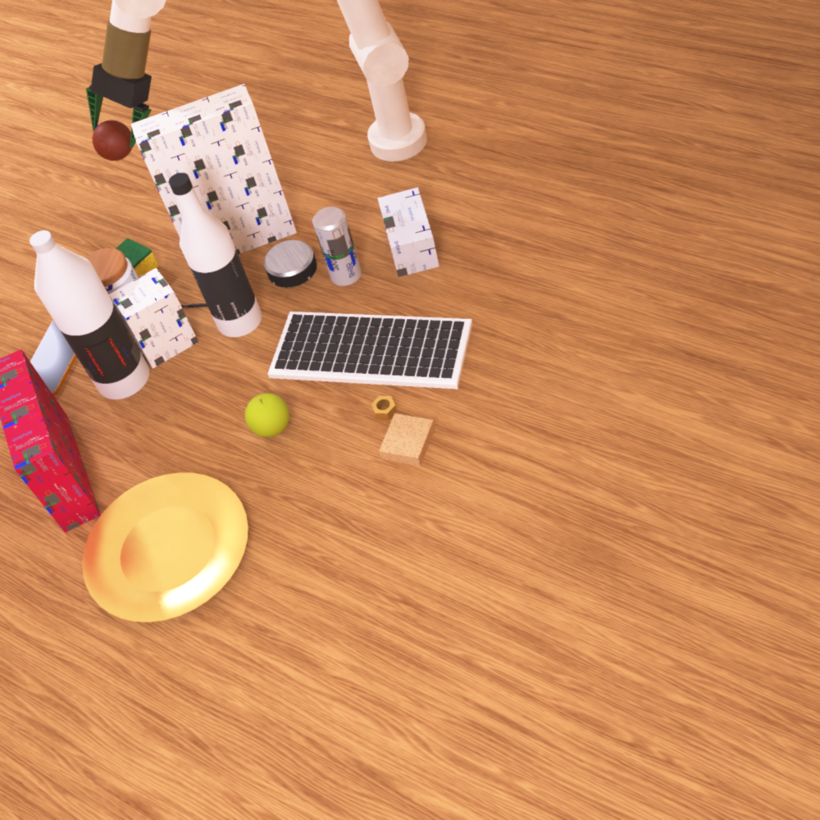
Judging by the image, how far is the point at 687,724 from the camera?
128.6 cm

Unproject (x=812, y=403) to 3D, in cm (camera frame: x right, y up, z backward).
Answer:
(55.6, 1.0, -152.6)

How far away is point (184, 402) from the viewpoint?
1.722m

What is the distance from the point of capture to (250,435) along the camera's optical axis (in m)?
1.659

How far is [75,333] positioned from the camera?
1.626m

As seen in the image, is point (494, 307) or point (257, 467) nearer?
point (257, 467)

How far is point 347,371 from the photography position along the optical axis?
1.682 metres

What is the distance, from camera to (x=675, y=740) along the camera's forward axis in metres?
1.277

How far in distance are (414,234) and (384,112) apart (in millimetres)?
294

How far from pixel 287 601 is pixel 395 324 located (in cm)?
48.3

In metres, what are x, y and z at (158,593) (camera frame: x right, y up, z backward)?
(-0.344, -0.251, -1.512)

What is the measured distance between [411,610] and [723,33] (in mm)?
1282

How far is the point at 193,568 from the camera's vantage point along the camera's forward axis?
152.7 cm

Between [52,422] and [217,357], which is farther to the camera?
[217,357]

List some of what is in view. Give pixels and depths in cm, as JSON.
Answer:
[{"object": "can", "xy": [337, 246], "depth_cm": 174.2}, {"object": "ball", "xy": [111, 140], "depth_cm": 180.0}]

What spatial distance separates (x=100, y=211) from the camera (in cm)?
204.2

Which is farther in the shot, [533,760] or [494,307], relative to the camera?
[494,307]

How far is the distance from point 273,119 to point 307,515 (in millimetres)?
917
